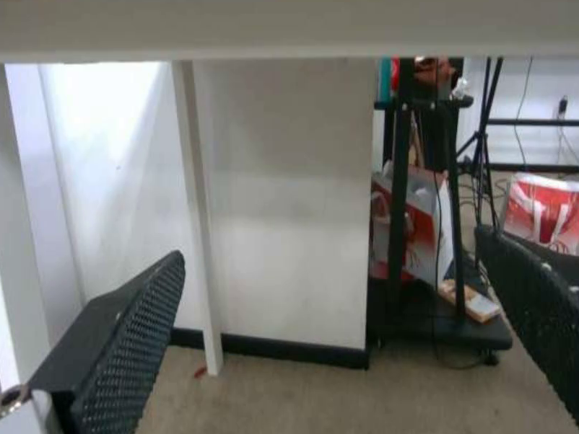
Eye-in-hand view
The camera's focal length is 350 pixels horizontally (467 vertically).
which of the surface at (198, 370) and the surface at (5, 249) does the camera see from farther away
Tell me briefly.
The surface at (198, 370) is the farther one.
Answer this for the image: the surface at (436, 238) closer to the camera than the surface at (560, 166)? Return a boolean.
True
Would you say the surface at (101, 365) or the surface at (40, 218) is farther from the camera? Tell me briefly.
The surface at (40, 218), it's more distant.
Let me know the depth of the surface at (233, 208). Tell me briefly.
I'd say 0.966 m.
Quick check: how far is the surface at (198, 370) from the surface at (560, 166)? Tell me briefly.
Estimated: 2.905 m.
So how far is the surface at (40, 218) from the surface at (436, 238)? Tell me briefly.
~1.115 m
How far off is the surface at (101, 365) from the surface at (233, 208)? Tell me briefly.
About 0.899 m apart.
